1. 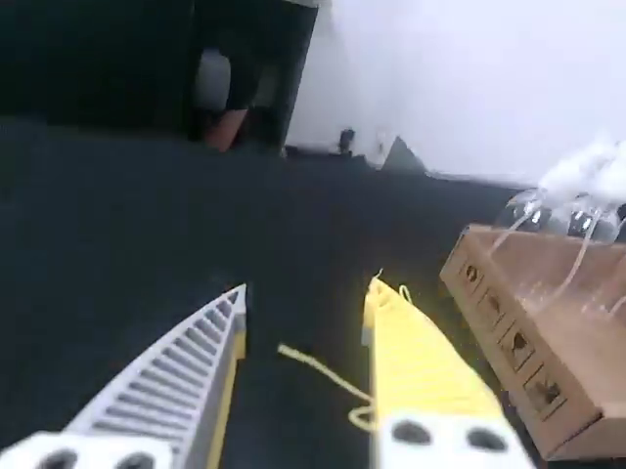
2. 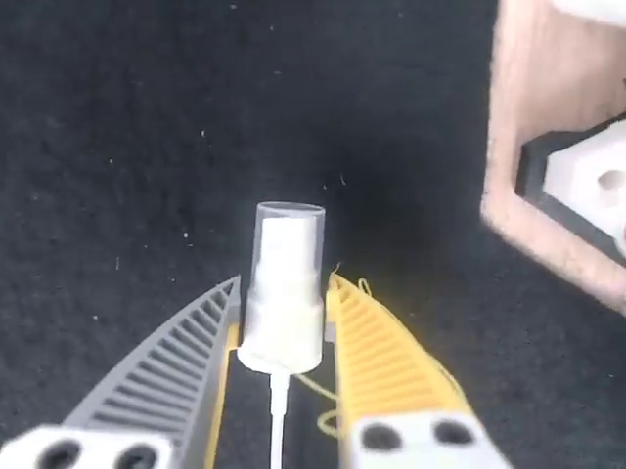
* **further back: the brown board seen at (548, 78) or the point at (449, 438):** the brown board seen at (548, 78)
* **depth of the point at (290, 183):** 13 centimeters
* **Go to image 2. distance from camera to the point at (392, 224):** 13 centimeters
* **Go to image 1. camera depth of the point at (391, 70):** 180 centimeters
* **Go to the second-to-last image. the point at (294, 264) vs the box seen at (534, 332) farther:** the point at (294, 264)
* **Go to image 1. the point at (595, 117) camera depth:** 87 centimeters
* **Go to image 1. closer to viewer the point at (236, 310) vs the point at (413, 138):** the point at (236, 310)
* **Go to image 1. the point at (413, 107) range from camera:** 161 centimeters
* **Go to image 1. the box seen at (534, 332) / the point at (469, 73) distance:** 119 centimeters
